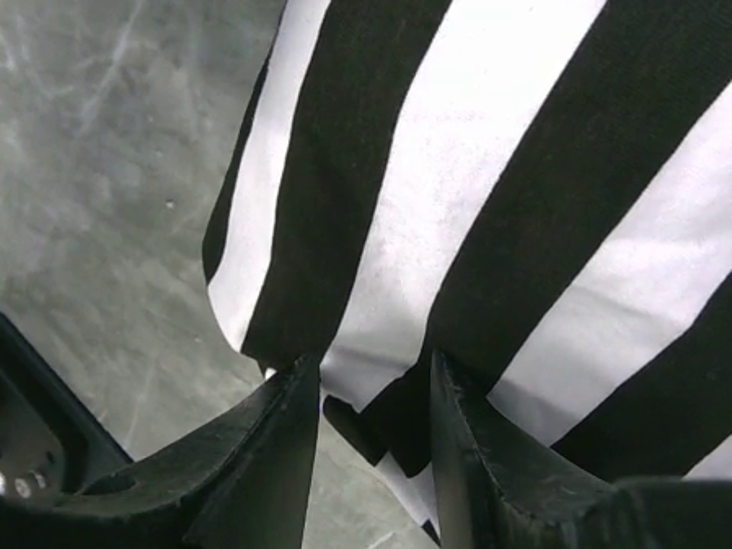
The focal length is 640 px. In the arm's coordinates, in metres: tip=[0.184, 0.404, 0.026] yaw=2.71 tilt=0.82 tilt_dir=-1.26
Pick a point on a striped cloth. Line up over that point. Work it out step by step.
Striped cloth: at (576, 147)
Spot straight below the gripper: (373, 369)
Gap right in the picture ≈ 0.046 m
Gap up in the picture ≈ 0.053 m
Picture right, in the arm's axes = (cos(yaw), sin(yaw)) = (cos(2.71), sin(2.71)) = (-0.908, 0.418)
Picture up, in the arm's axes = (-sin(yaw), cos(yaw)) = (-0.418, -0.908)
Move = gap right × picture right + gap up × picture up = 0.046 × (-0.908, 0.418) + 0.053 × (-0.418, -0.908) = (-0.064, -0.029) m
Target = tip + move = (0.184, 0.404) + (-0.064, -0.029) = (0.120, 0.375) m
Length of the move = √((-0.064)² + (-0.029)²) = 0.070 m
Already lined up (within 0.02 m)? 0.070 ≥ 0.02, so no
